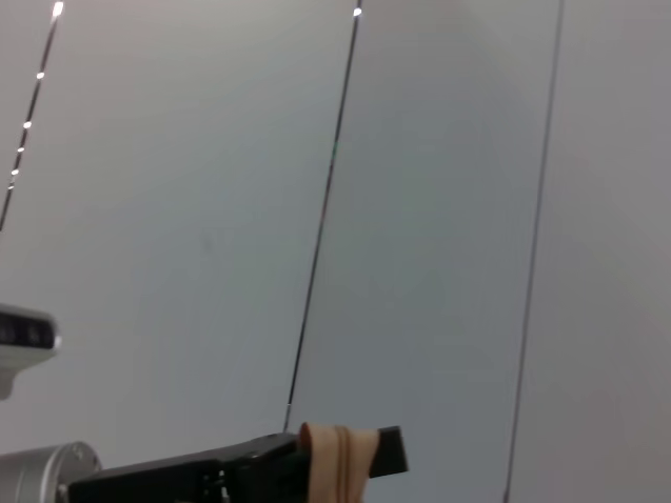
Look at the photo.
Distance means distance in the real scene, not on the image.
1. How far is pixel 471,154 to pixel 6,272?
approx. 21.1 inches
2. How much distance separates the camera from pixel 260,155?
approx. 35.2 inches
3. camera to pixel 386,464 longer than camera to pixel 6,272?
nope
4. Give the depth of pixel 471,154 relative to the camera.
approx. 27.7 inches
5. From the camera, how far is pixel 299,73?
approx. 36.8 inches
6. Tell me how far into the scene pixel 42,38 sits, measured from the camera.
approx. 30.2 inches
